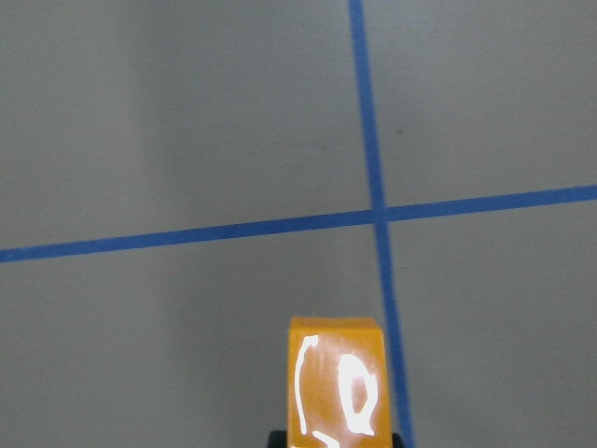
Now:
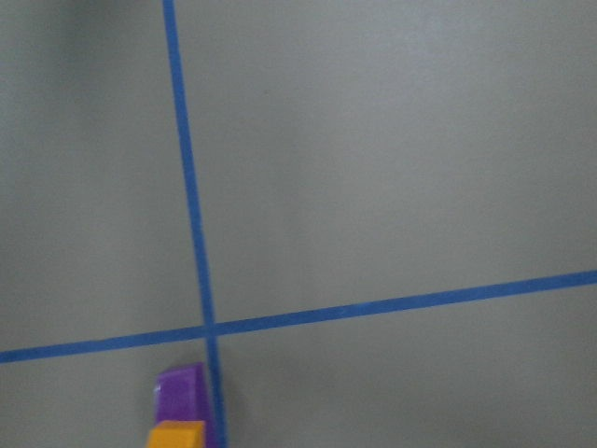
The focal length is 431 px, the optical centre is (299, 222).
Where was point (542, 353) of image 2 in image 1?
[199, 304]
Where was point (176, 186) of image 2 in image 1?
out of view
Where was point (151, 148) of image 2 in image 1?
out of view
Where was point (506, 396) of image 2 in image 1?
[164, 344]
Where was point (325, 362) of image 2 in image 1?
[0, 306]
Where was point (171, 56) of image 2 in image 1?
out of view
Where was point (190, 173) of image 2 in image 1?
out of view
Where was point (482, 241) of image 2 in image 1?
[150, 190]
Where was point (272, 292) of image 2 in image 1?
out of view
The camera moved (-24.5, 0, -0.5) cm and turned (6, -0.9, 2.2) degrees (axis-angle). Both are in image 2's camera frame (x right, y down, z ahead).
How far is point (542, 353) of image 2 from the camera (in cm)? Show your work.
In image 1: (199, 304)
Lens distortion: small
Without the rotation = (199, 304) rotated by (-6, 0.9, -2.2) degrees = (208, 355)
Disparity in x = 208 − 542 = -334 px
Pixels from centre = 208 − 299 = -91 px
Depth = (focal length × move right − pixels from centre × move ahead) ÷ disparity = (431 × (-24.5) − (-91) × (-0.5)) ÷ (-334) = (-10559.5 − 45.5) ÷ (-334) = -10605 ÷ (-334) = 31.8 cm
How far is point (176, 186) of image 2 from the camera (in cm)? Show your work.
In image 1: out of view, so can't triangulate
Depth ≈ 36.1 cm
